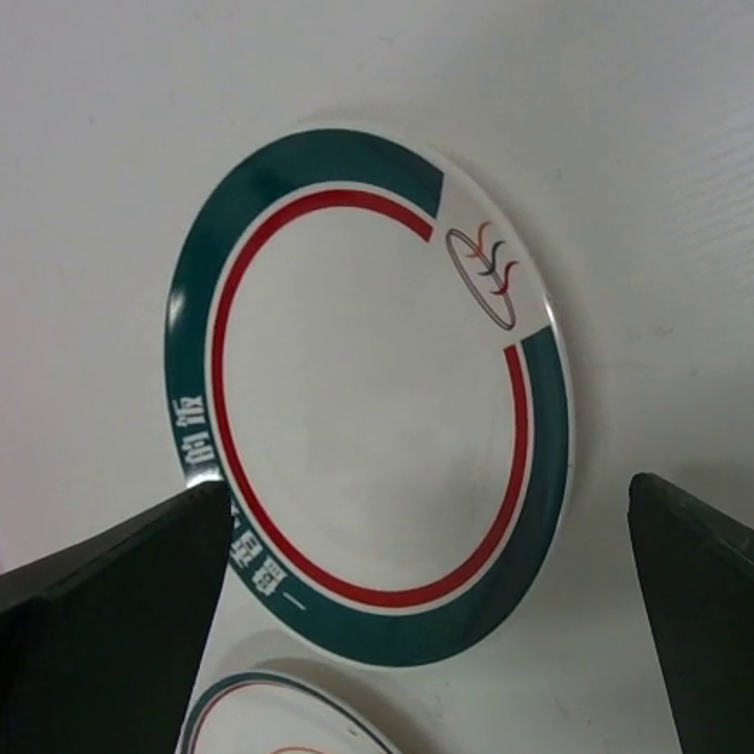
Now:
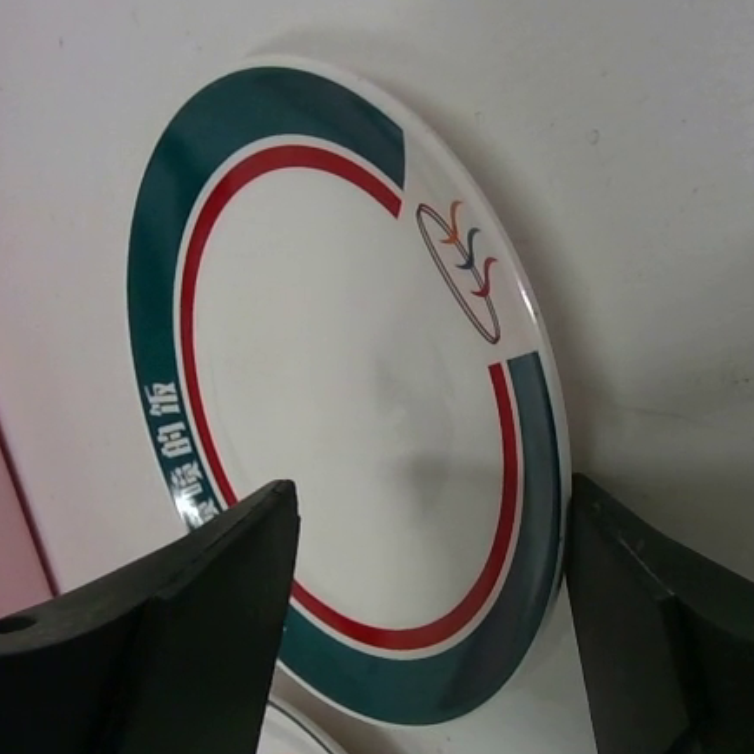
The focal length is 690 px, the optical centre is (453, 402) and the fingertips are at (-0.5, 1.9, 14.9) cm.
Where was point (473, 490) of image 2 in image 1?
[484, 455]
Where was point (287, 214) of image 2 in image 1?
[322, 246]
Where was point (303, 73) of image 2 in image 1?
[352, 132]
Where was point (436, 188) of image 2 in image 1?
[467, 214]
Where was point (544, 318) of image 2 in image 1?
[556, 305]
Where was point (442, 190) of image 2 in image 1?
[472, 215]
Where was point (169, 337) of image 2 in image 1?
[200, 357]
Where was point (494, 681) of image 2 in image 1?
[495, 619]
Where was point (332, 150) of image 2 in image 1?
[370, 191]
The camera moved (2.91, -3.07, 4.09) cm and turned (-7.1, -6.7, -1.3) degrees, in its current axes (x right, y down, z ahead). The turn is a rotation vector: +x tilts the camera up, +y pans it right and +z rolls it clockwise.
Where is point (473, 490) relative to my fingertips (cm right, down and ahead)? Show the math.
Match in image 1: (484, 455)
Lens distortion: small
Corrected for the turn = (484, 455) rotated by (7.1, 6.7, 1.3) degrees = (565, 371)
Disparity in y = 371 - 490 = -119 px
Pixels from centre = 371 - 402 = -31 px
Depth = (focal length * move down - pixels from centre * move ahead) / disparity = (690 * (-3.07) - (-31) * 4.09) / (-119) = (-2118.3 - (-126.79)) / (-119) = -1991.51 / (-119) = 16.7 cm
Right of the camera = (x - centre x) * depth / focal length = (473 - 453) * 16.7 / 690 = 0.5 cm
Down from the camera = (y - centre y) * depth / focal length = (490 - 402) * 16.7 / 690 = 2.1 cm
From the fingertips = (right, down, depth) - fingertips = (0.5, 2.1, 16.7) - (-0.5, 1.9, 14.9) = (1.0, 0.2, 1.8) cm
Between the fingers? maybe
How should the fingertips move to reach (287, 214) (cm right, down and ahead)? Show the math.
Match in image 1: (322, 246)
Lens distortion: small
Corrected for the turn = (322, 246) rotated by (7.1, 6.7, 1.3) degrees = (406, 154)
Disparity in x = 406 - 287 = 119 px
Pixels from centre = 406 - 453 = -47 px
Depth = (focal length * move right - pixels from centre * move ahead) / disparity = (690 * 2.91 - (-47) * 4.09) / 119 = (2007.9 - (-192.23)) / 119 = 2200.13 / 119 = 18.5 cm
Right of the camera = (x - centre x) * depth / focal length = (287 - 453) * 18.5 / 690 = -4.5 cm
Down from the camera = (y - centre y) * depth / focal length = (214 - 402) * 18.5 / 690 = -5.0 cm
From the fingertips = (right, down, depth) - fingertips = (-4.5, -5.0, 18.5) - (-0.5, 1.9, 14.9) = (-4.0, -6.9, 3.6) cm
Between the fingers? no
